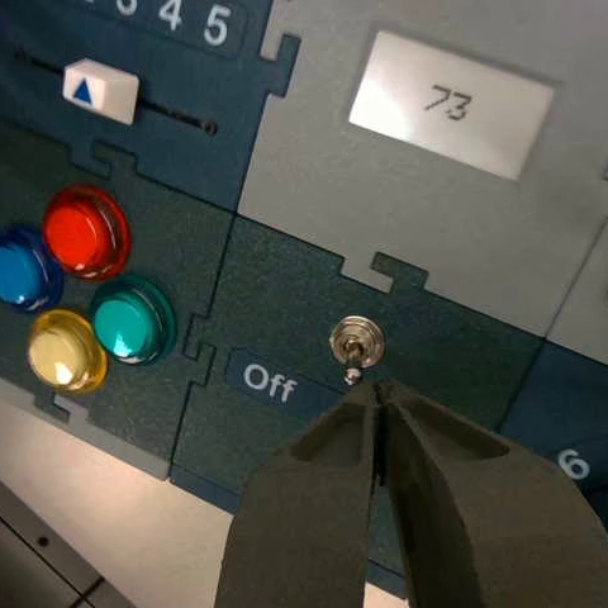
[request] How wide should I open the fingers to get around the top switch located at (359, 341) in mm? Number only.
[reply] 18
[request] If I'm looking through this camera, how far away is the white slider located at (100, 91) in mm? Number only.
[reply] 153
[request] Guess how far the top switch located at (359, 341) is from the lens. [mm] Number only.
[reply] 166
